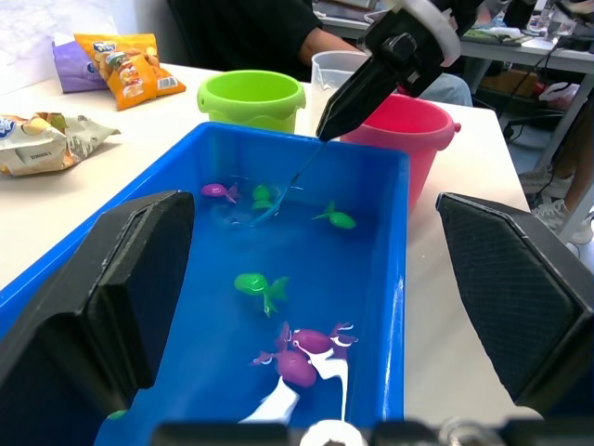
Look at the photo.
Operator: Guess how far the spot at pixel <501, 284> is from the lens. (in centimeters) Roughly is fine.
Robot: Its depth is about 7 centimeters.
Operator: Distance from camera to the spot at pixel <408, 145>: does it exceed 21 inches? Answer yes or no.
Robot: no
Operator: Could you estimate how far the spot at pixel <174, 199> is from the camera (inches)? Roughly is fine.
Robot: It's roughly 3 inches from the lens.
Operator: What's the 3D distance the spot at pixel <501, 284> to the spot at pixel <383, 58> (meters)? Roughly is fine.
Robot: ~0.21 meters
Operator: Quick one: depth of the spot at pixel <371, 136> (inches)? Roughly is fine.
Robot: It's roughly 12 inches from the lens.
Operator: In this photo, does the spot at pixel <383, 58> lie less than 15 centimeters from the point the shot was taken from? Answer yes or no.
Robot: no
